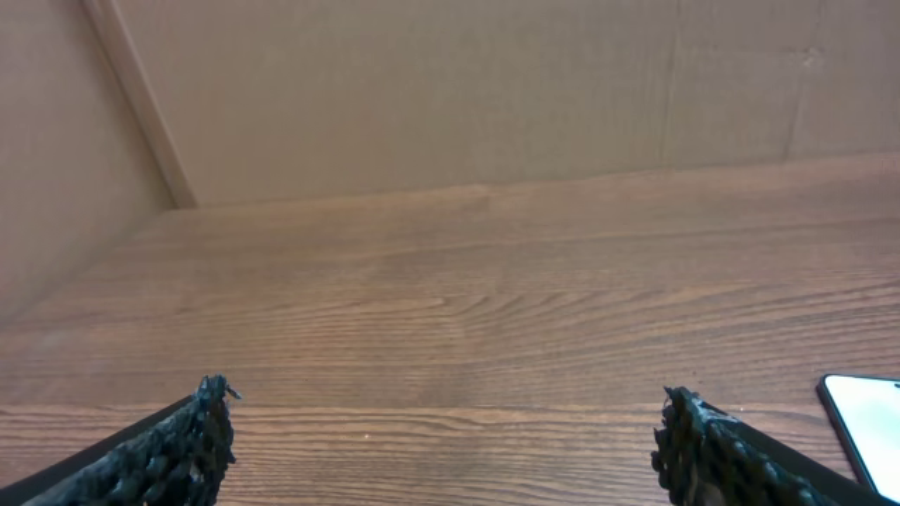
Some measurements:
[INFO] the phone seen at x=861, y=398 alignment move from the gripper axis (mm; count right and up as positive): (238, -118)
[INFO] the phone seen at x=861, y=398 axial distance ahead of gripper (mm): 128
